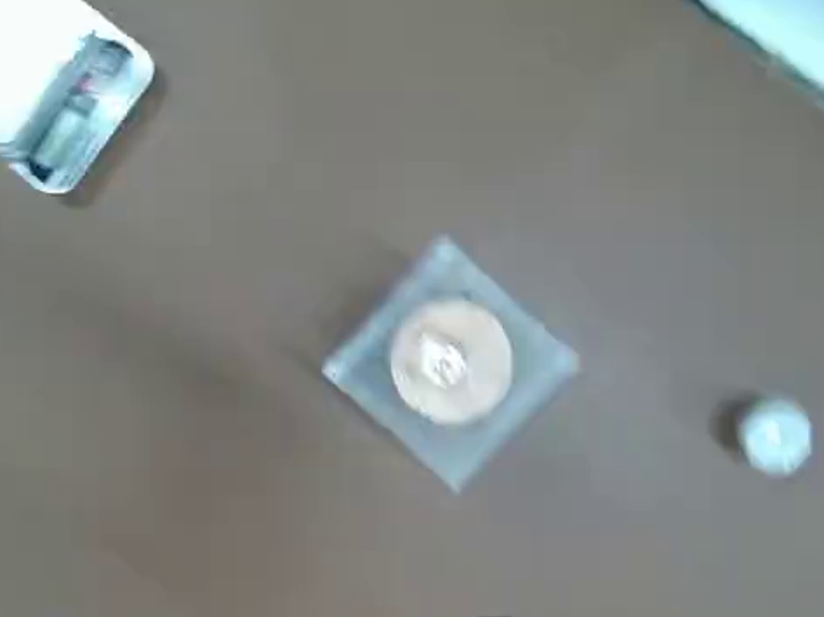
Wider than 2 in? I mean the pale round disc at [451, 350]. Answer yes or no.
Yes.
